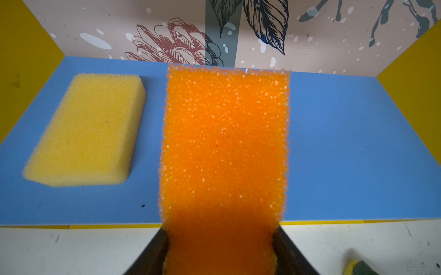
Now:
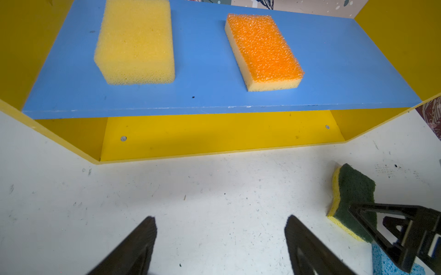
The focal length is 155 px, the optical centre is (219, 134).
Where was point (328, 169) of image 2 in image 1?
[337, 261]
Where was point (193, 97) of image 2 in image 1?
[143, 205]
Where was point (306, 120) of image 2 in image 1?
hidden
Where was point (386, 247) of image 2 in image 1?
moved
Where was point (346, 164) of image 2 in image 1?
[362, 262]
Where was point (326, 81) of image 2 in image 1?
[327, 178]
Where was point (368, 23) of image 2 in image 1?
[394, 87]
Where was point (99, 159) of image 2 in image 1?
[67, 226]
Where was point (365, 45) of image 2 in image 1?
[389, 116]
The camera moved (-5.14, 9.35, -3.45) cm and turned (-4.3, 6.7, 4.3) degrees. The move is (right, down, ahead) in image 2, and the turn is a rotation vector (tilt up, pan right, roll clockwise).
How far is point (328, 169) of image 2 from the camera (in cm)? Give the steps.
In image 1: (337, 261)
Lens distortion: small, but non-square pixels can throw off triangulation
Depth by eye ≈ 32.4 cm
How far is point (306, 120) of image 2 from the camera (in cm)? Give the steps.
In image 1: hidden, so can't triangulate
Depth by eye ≈ 35.5 cm
